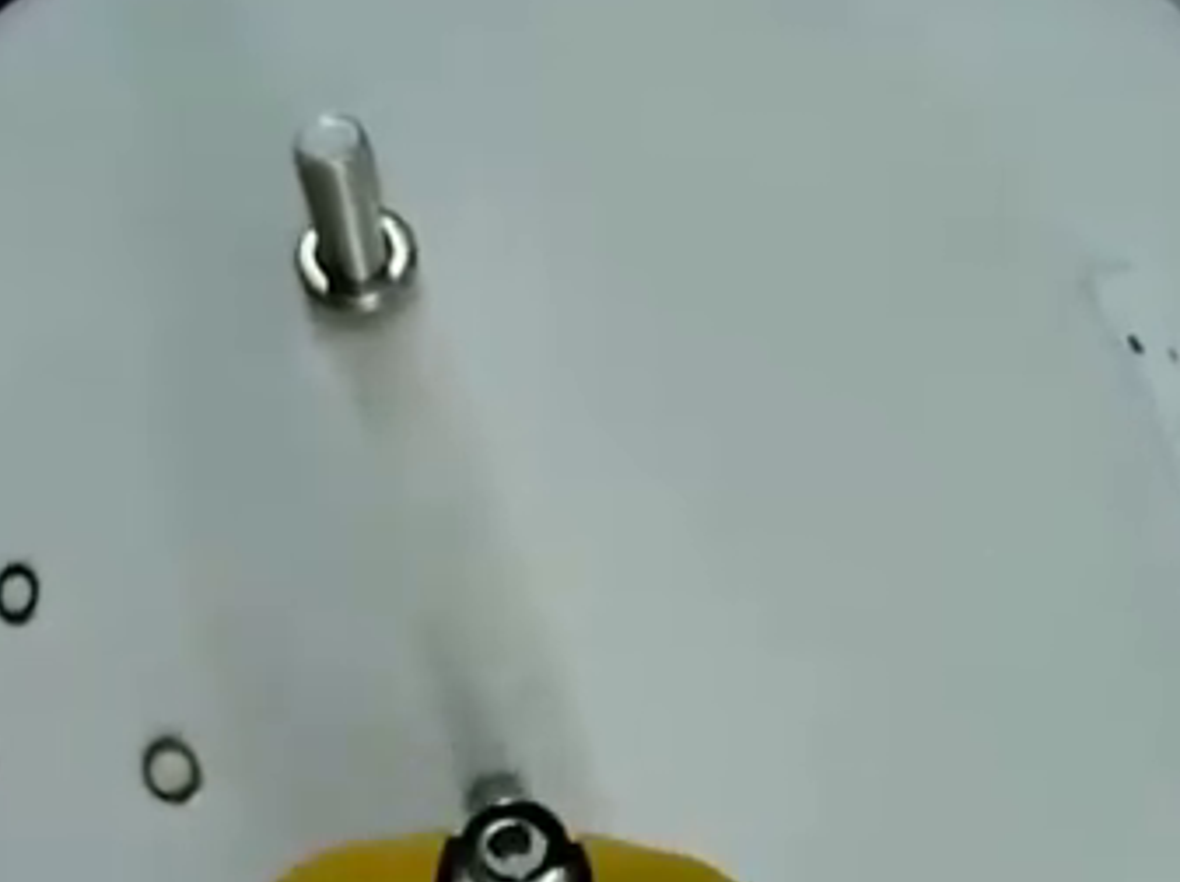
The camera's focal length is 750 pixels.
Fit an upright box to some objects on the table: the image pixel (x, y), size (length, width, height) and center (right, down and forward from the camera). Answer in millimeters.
silver metal bolt: [355, 253]; [33, 24, 67]; [-63, -57, 186] mm

